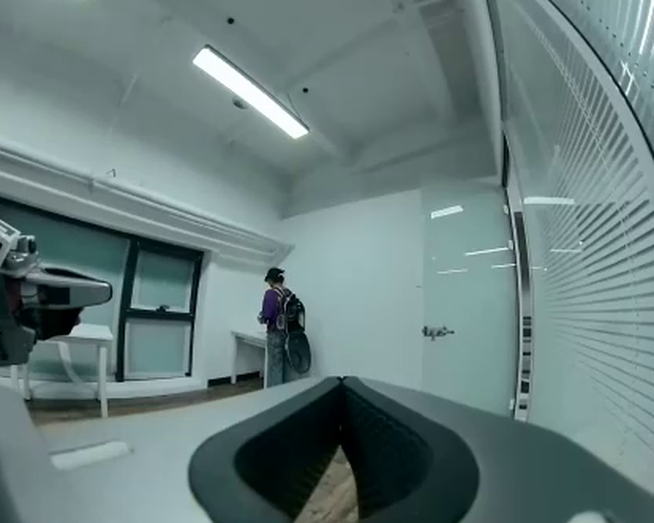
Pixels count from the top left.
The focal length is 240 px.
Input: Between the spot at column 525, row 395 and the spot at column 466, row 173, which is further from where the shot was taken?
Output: the spot at column 466, row 173
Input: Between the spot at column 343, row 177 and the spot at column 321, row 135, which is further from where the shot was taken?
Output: the spot at column 343, row 177
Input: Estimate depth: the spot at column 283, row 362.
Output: 8.5 feet
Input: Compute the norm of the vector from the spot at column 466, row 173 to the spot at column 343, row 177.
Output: 5.7 feet
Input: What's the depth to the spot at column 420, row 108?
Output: 8.2 feet
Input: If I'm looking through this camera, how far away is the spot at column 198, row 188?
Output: 9.3 feet
